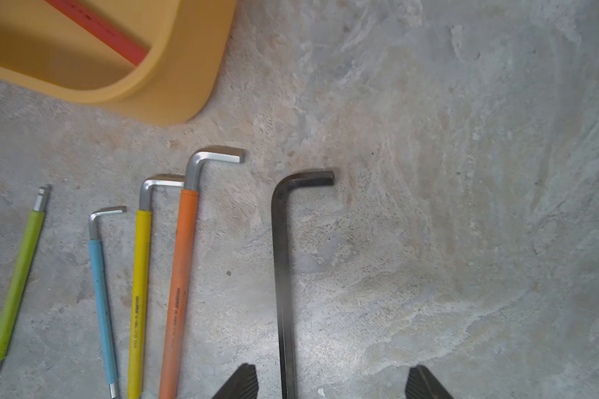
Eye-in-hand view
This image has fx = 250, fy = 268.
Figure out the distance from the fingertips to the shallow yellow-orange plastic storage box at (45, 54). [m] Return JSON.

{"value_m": 0.310}

